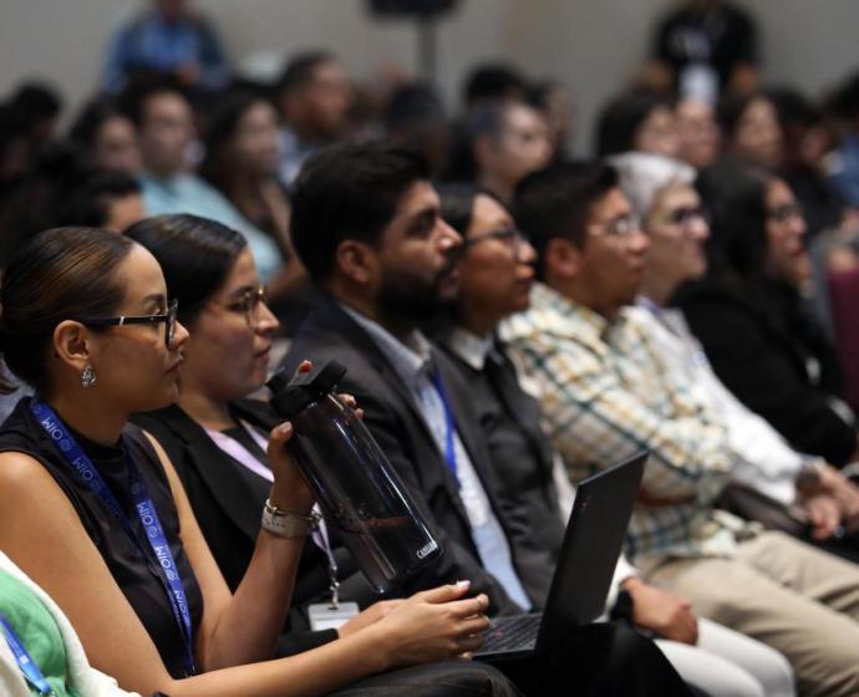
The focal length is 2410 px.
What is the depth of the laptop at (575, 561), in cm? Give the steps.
Edge pixels: (644, 452), (512, 660)
Real size ≈ 39.8 cm
Size in pixels = √((644 - 512)² + (660 - 452)²) = 246 px
Depth = focal length · real size / size in pixels = 2410 · 39.8 / 246 = 389.9 cm
